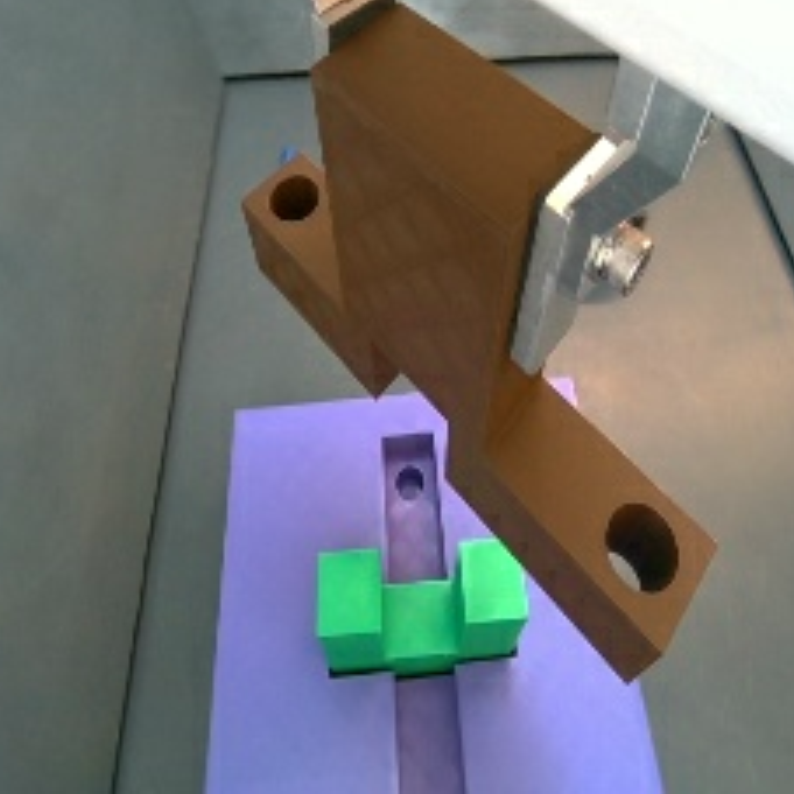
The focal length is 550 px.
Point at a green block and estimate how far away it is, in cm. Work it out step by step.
Pixel: (348, 585)
Opposite edges: (320, 610), (379, 610)
Size in pixels = 379 - 320 = 59 px
Real size ≈ 2.8 cm
Depth = focal length × real size / size in pixels = 550 × 2.8 / 59 = 26.1 cm
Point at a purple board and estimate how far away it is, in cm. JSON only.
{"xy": [306, 480], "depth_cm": 34.6}
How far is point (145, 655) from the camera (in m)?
0.35
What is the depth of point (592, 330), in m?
0.46
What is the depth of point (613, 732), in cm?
28.2
